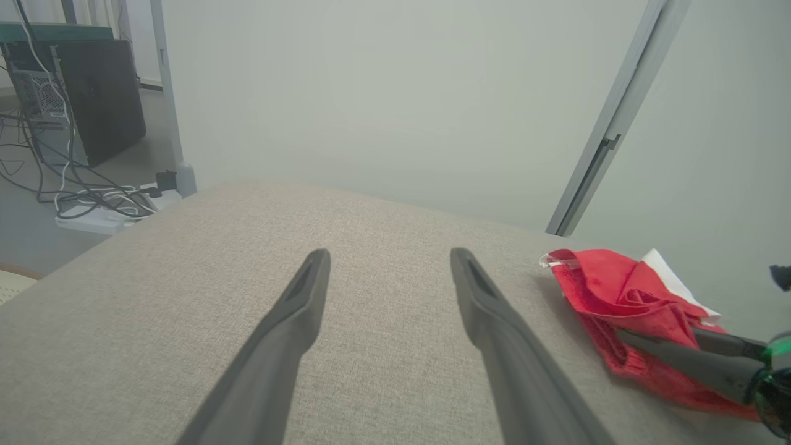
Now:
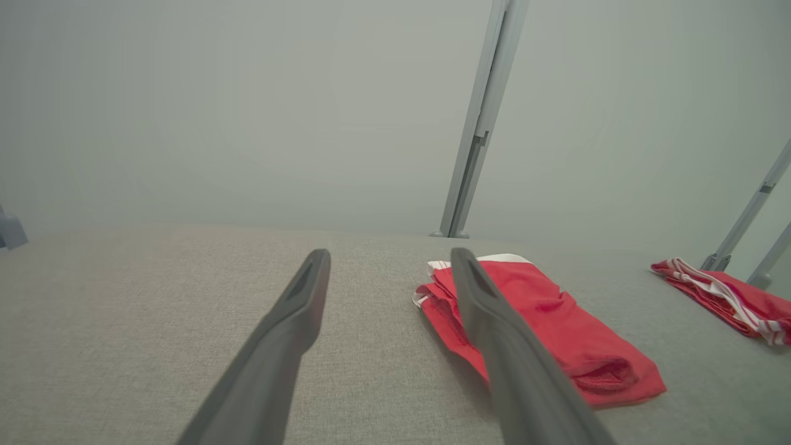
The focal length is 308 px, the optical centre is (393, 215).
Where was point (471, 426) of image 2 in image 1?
[593, 394]
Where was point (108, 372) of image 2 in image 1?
hidden
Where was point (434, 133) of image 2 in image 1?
[560, 131]
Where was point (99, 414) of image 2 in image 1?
hidden
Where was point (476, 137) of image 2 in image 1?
[605, 139]
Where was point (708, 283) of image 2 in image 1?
out of view
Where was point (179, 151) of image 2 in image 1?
[325, 126]
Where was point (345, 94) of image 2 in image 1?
[476, 86]
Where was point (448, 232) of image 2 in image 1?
[557, 230]
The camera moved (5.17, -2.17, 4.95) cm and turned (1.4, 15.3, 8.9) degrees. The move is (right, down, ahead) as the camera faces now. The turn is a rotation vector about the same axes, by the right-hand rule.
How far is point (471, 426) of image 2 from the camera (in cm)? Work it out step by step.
Same point in image 1: (593, 394)
Lens distortion: small
Without the rotation = (593, 394) rotated by (-1.4, -15.3, -8.9) degrees = (515, 357)
Parallax in y = 357 − 426 = -69 px
Pixels from centre = 357 − 215 = 142 px
Depth = (focal length × move down − pixels from centre × move ahead) / parallax = (308 × (-2.17) − 142 × 4.95) / (-69) = (-668.36 − 702.9) / (-69) = -1371.26 / (-69) = 19.9 cm
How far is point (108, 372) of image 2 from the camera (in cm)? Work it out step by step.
Same point in image 1: hidden, so can't triangulate
Estimated depth ≈ 19.7 cm
